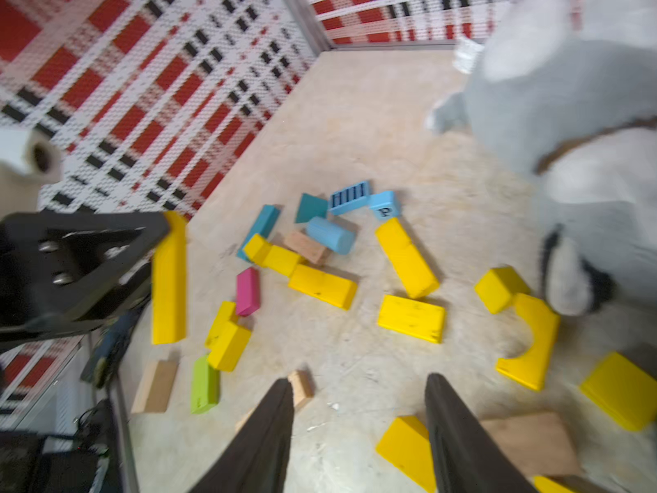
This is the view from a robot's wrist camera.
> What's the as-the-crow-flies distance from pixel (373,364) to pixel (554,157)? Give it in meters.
0.226 meters
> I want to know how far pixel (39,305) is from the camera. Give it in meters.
0.179 meters
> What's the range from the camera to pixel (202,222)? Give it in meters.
0.582 meters
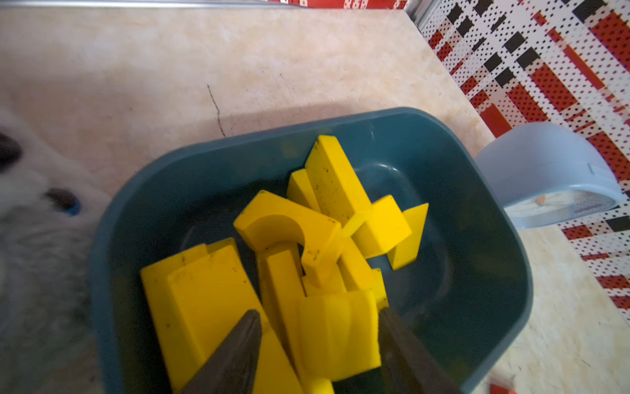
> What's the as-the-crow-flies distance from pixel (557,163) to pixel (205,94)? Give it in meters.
0.313 meters
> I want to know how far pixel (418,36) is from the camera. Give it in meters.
0.372 meters
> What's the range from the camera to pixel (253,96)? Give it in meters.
0.220 meters
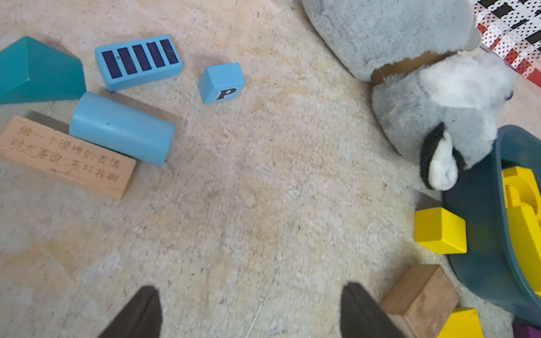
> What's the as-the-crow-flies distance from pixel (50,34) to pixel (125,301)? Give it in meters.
0.180 meters
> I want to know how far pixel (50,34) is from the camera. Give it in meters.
0.203 meters
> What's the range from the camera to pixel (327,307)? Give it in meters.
0.255 meters
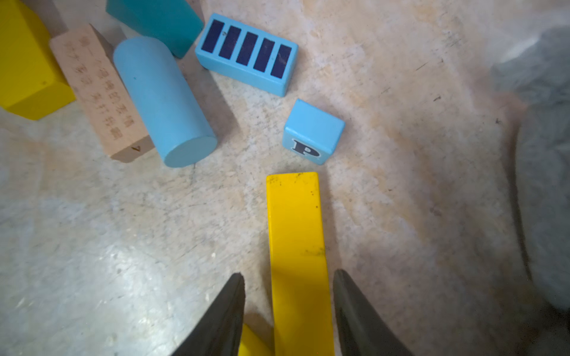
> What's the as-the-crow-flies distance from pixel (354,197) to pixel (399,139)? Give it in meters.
0.050 meters
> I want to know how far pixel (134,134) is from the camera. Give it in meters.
0.109 meters
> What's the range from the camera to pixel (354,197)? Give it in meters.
0.128 meters
